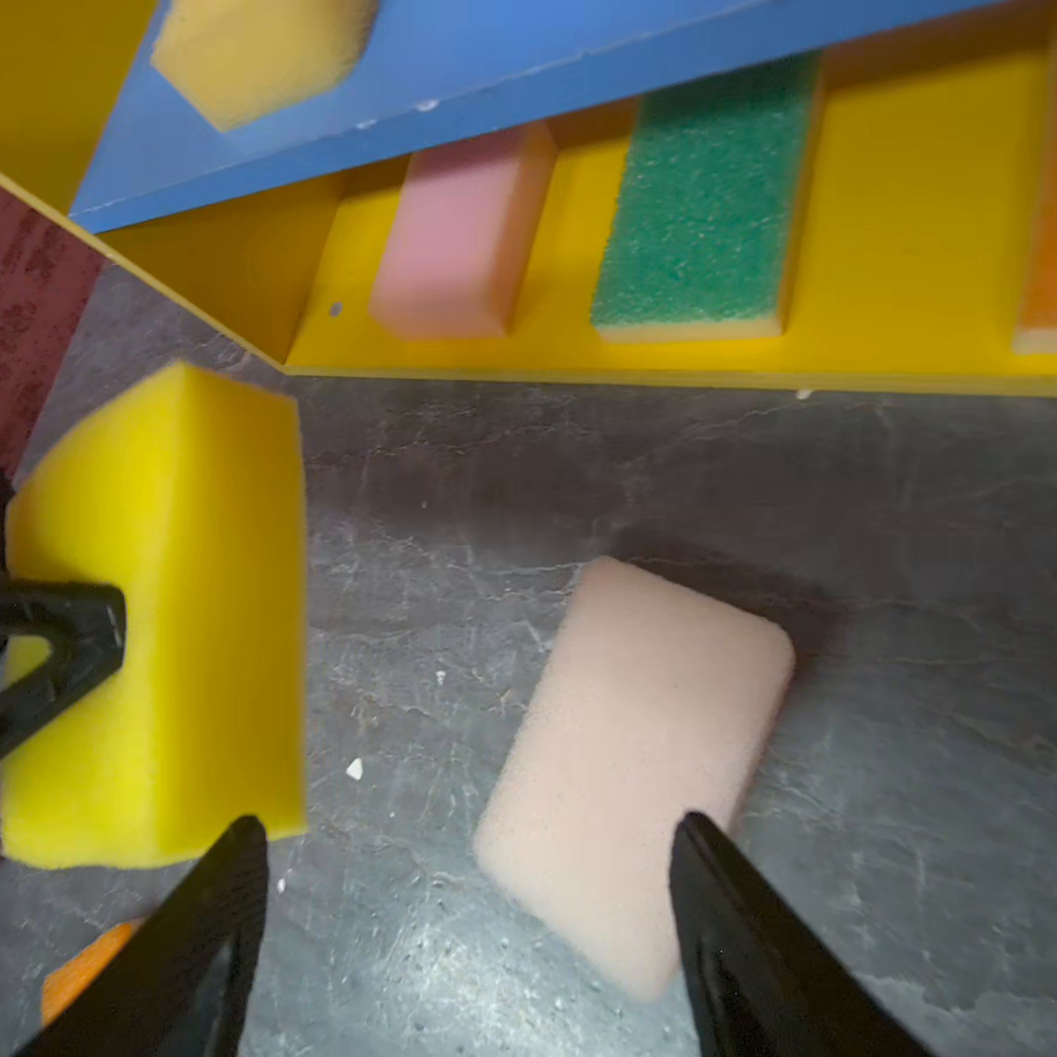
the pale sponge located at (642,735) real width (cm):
7.2
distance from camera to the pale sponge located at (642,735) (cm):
19.0
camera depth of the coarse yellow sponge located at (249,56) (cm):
17.0
